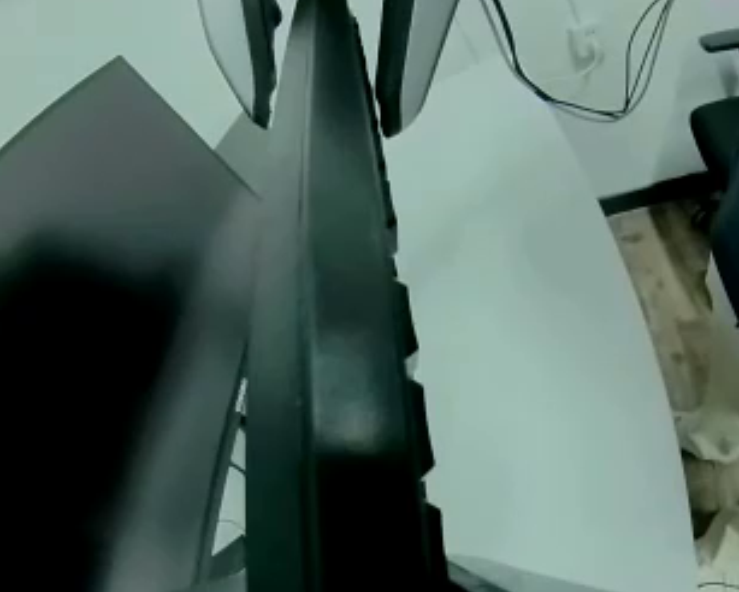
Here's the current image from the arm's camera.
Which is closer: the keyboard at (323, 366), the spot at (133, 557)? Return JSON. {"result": "keyboard at (323, 366)"}
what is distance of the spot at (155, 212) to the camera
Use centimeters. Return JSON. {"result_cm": 40.1}
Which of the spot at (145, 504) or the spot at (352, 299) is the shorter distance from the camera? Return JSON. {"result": "spot at (352, 299)"}
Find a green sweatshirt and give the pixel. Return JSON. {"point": null}
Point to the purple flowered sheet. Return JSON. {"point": null}
